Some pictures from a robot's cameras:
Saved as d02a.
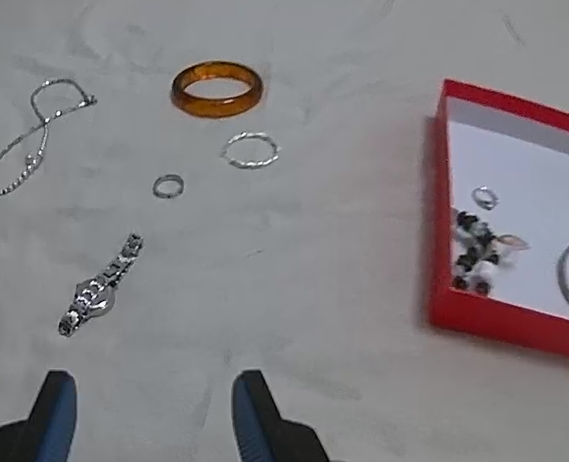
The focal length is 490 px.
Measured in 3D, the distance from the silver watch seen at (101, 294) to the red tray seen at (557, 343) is 26.7 centimetres.
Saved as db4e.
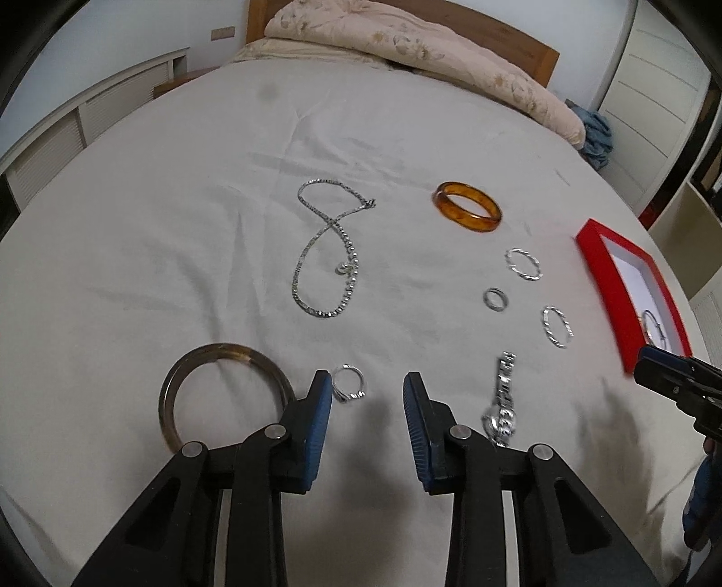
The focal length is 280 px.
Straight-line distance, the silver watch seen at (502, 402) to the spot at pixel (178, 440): 18.6 centimetres.
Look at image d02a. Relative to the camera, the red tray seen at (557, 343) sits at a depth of 24.5 centimetres.
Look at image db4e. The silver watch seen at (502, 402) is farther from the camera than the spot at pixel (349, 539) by 5.3 centimetres.
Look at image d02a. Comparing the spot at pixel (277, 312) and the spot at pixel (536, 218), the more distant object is the spot at pixel (536, 218).
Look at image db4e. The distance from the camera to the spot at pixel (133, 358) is 12.3 centimetres.
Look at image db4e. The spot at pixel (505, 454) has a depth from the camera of 6.5 centimetres.
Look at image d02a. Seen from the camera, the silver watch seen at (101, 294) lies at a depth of 25.7 centimetres.
